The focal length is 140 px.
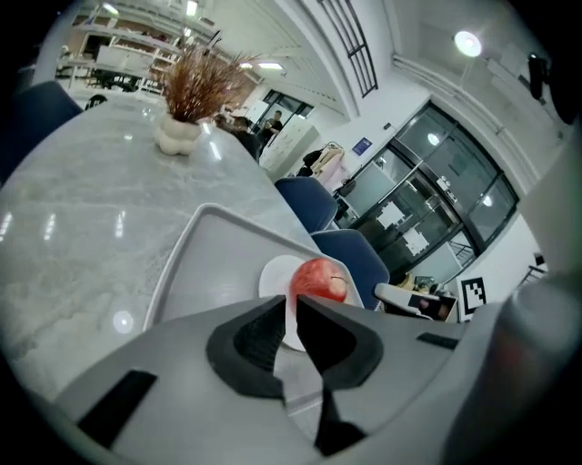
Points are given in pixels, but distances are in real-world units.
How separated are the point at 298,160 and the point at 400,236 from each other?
136.49 inches

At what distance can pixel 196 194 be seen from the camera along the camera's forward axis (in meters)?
0.231

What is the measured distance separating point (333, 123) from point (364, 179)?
1.854 m

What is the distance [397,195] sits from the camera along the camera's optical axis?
2.765m

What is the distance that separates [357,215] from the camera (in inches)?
132.47

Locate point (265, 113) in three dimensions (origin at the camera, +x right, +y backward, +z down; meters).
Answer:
(-1.050, -4.517, -4.832)

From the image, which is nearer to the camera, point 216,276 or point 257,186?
point 216,276

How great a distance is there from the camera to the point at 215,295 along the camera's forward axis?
5.52 inches

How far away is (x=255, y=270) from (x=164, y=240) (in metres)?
0.137

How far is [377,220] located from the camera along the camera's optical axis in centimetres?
307.9

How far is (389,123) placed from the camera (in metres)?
2.404

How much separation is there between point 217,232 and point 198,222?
0.106 feet

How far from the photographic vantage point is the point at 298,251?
0.302 metres

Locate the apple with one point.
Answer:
[318, 276]

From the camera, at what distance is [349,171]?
2.935 meters

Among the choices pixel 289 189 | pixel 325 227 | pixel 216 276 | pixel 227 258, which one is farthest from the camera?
pixel 289 189

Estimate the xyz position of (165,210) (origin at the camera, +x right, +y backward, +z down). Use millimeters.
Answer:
(-193, -166, -33)

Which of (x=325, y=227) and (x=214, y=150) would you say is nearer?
(x=214, y=150)
